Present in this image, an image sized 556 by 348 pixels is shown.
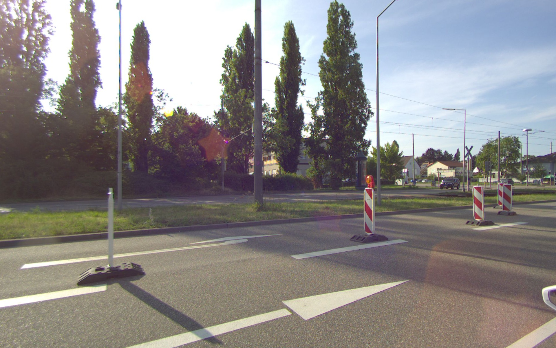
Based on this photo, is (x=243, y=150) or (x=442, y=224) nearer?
(x=442, y=224)

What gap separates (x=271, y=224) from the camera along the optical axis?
825 cm

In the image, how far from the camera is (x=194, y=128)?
46821mm

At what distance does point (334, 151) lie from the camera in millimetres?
44335

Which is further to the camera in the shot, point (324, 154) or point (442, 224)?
point (324, 154)

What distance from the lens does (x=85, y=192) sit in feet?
72.9

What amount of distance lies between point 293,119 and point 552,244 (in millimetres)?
42521

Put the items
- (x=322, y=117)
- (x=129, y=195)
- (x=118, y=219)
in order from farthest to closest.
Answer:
(x=322, y=117) > (x=129, y=195) > (x=118, y=219)

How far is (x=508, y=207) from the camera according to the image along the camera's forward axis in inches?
515

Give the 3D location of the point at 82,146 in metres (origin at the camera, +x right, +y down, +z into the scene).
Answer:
(-25.37, -3.67, 36.68)

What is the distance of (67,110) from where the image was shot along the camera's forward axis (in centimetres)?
2593

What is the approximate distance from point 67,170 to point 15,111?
543 cm

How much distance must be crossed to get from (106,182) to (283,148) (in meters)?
16.5

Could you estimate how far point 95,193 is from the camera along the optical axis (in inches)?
876

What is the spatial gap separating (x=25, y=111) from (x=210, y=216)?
2285 centimetres

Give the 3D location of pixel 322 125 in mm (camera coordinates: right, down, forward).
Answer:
(6519, -7522, 44337)

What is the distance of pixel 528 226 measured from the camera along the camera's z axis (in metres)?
8.36

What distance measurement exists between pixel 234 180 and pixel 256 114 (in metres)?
19.7

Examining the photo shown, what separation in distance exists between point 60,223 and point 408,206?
1195 cm

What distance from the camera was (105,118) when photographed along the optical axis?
2552cm

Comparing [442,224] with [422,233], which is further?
[442,224]

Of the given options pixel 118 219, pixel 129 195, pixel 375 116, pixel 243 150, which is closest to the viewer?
pixel 118 219

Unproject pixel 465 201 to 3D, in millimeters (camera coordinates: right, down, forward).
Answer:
(9299, 1207, 14333)
